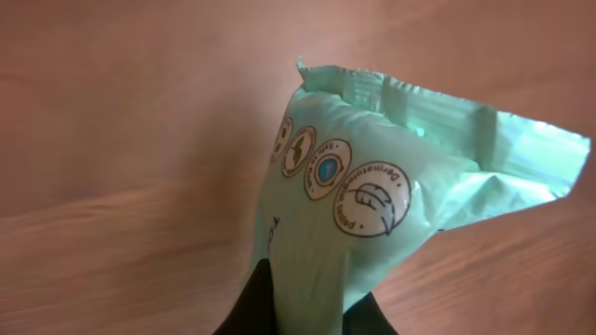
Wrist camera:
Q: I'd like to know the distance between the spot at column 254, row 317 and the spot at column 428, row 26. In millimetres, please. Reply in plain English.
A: Straight-line distance, the spot at column 254, row 317 to the spot at column 428, row 26: 337 millimetres.
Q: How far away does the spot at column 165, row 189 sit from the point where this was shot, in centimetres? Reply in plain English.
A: Measured from the camera, the spot at column 165, row 189 is 30.5 centimetres away.
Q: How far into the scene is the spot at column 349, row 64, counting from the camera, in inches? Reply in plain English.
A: The spot at column 349, row 64 is at a depth of 12.1 inches.
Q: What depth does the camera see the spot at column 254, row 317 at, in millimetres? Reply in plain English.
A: From the lens, the spot at column 254, row 317 is about 62 millimetres away.
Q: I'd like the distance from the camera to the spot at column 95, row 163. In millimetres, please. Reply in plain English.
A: From where the picture was taken, the spot at column 95, row 163 is about 296 millimetres away.
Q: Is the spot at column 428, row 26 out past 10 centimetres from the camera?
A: yes
